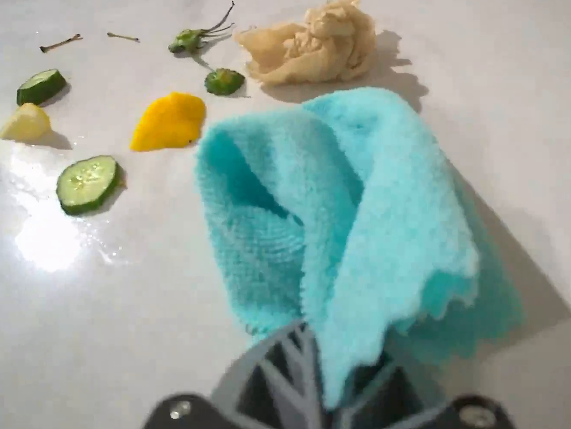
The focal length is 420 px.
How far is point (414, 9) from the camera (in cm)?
26.6
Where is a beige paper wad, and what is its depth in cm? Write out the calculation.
Location: (312, 49)
Edge pixels: (249, 74), (375, 26)
Size in the image = sqrt((375 - 249)^2 + (74 - 26)^2) = 135 px
True size: about 6.7 cm
Depth = focal length * true size / size in the image = 420 * 6.7 / 135 = 20.8 cm
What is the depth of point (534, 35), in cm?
24.3
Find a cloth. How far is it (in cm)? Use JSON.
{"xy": [329, 203], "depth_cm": 11.6}
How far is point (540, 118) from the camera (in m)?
0.191
